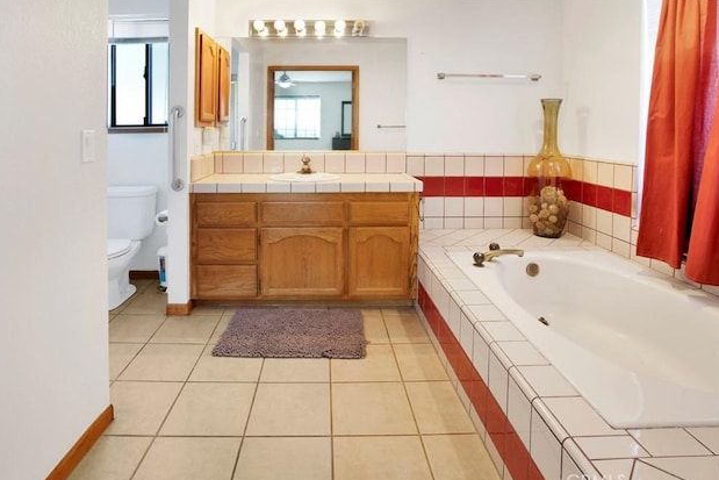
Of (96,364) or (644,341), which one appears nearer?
(96,364)

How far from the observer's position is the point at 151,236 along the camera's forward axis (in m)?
4.45

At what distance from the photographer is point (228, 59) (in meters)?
4.03

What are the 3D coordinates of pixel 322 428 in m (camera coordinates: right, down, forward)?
(-0.13, 0.68, 2.21)

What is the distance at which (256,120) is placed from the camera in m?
4.10

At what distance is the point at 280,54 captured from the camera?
405 cm

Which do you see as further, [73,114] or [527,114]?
[527,114]

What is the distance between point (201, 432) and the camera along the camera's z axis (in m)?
2.16

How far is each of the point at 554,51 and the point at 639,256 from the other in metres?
1.78

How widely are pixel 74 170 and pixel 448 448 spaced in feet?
4.89

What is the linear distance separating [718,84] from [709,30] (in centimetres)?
21

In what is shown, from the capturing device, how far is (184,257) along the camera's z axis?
355 centimetres

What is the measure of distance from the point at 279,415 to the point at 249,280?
1430 millimetres

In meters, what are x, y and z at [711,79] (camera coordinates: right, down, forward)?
(1.39, -0.63, 2.43)

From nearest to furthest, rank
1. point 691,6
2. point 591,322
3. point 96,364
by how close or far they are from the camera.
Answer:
point 96,364 → point 691,6 → point 591,322

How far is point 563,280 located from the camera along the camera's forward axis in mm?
3158

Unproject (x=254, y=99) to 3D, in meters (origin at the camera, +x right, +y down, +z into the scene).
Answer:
(-0.70, -0.93, 4.09)

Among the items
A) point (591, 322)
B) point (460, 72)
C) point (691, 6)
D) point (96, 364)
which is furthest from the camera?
point (460, 72)

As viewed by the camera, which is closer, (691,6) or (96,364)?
(96,364)

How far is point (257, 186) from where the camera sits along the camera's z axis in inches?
139

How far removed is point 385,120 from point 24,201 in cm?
281

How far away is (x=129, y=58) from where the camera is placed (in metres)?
4.28

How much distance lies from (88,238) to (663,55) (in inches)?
94.6
